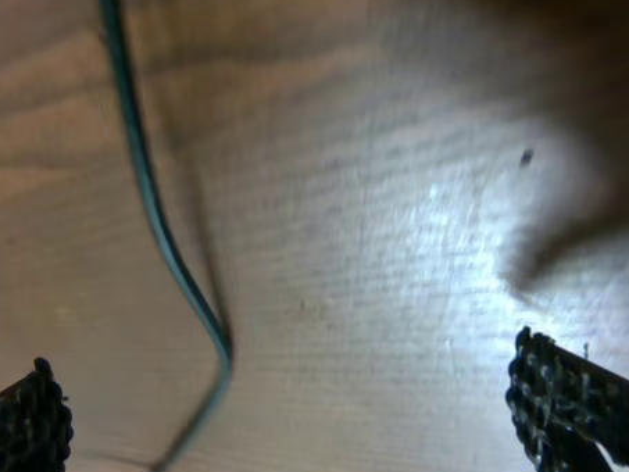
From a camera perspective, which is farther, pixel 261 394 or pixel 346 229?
pixel 261 394

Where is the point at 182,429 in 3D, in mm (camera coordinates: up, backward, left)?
(-90, -206, 62)

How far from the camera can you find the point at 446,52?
0.087 m

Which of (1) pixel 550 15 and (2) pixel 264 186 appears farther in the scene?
(2) pixel 264 186

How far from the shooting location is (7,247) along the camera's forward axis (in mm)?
174

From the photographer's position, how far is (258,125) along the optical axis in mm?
108

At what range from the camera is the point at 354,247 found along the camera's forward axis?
4.67 inches

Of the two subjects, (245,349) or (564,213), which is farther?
(245,349)

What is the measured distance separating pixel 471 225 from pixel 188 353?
0.382 feet

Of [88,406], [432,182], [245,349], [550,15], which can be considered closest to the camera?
[550,15]

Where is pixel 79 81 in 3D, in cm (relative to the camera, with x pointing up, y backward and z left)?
(4.3, -11.7, 6.4)

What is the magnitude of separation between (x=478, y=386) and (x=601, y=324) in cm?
3.7

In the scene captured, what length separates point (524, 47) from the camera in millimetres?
83

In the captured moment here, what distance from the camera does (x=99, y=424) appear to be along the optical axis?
236 millimetres

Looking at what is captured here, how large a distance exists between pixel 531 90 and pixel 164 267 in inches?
4.53

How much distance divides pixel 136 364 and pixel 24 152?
0.098 m

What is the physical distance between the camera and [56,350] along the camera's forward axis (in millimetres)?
208

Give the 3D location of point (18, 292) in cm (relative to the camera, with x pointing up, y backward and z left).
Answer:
(-2.5, -19.1, 13.3)

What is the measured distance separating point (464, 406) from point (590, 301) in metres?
0.050

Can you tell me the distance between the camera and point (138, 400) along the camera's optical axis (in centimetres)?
20.6

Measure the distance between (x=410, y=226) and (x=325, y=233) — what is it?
2.2 centimetres

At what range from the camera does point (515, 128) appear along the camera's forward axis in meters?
0.091

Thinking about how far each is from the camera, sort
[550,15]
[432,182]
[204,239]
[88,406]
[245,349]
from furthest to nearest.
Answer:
1. [88,406]
2. [245,349]
3. [204,239]
4. [432,182]
5. [550,15]
